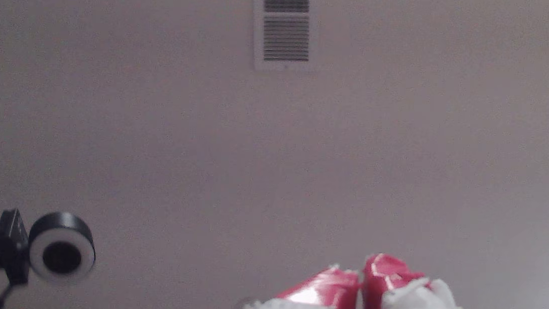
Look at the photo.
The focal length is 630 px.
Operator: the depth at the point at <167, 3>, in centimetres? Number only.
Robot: 103.8
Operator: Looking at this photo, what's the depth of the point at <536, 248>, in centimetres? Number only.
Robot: 111.7
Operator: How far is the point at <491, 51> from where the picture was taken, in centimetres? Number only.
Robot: 99.0
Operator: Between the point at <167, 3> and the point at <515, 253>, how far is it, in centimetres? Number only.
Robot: 80.7
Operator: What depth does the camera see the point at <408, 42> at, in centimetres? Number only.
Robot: 100.7
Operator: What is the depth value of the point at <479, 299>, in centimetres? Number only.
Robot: 117.6
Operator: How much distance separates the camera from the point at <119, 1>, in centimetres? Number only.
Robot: 104.7
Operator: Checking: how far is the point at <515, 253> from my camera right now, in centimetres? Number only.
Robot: 112.8
